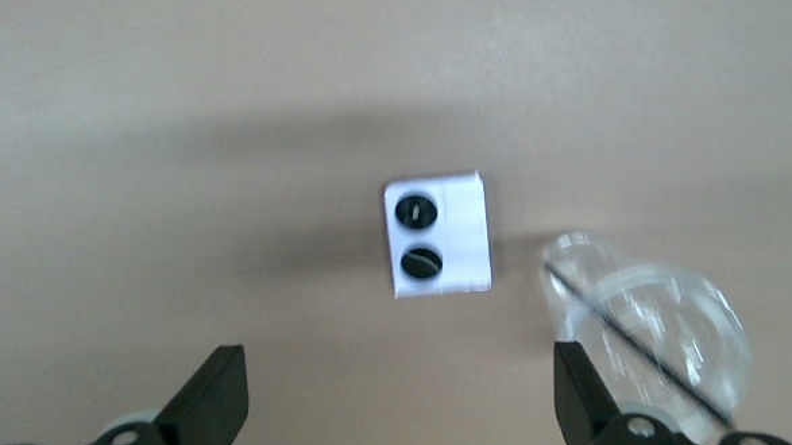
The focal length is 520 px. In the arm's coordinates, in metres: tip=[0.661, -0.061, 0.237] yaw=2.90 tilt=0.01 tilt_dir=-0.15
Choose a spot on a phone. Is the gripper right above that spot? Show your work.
Phone: at (437, 238)
Where the gripper would land: (421, 205)
Error right in the image ≈ 0.011 m
Error up in the image ≈ -0.025 m
Image right, in the arm's axes = (cos(yaw), sin(yaw)) = (cos(2.90), sin(2.90)) = (-0.971, 0.239)
Image up, in the arm's axes = (-sin(yaw), cos(yaw)) = (-0.239, -0.971)
Move = error right × image right + error up × image up = 0.011 × (-0.971, 0.239) + (-0.025) × (-0.239, -0.971) = (-0.005, 0.027) m
Goal = tip + move = (0.661, -0.061) + (-0.005, 0.027) = (0.656, -0.034) m
Length of the move = √((-0.005)² + 0.027²) = 0.027 m
Lined up (within 0.02 m)? 0.027 ≥ 0.02, so no
